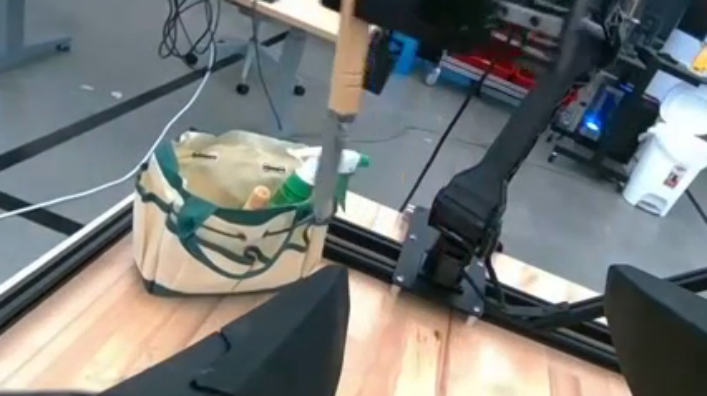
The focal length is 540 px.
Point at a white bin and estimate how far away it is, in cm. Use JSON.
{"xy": [677, 153], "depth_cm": 358.3}
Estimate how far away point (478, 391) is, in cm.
60.4
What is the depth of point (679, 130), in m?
3.609
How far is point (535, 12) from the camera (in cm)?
29.7
